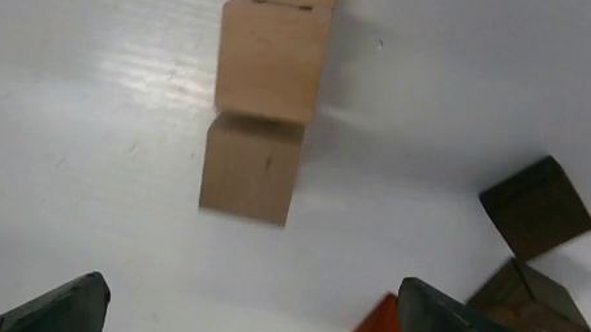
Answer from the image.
- Based on this photo, does the end effector appear right of the dark brown cube at (522,298)?
= No
- What's the sideways direction that gets the gripper clear of the dark block at (536,210)?
= left
- Would the fingertips go beyond being level with the dark block at (536,210) if the gripper moved 10 centimeters the way it points?
= Yes
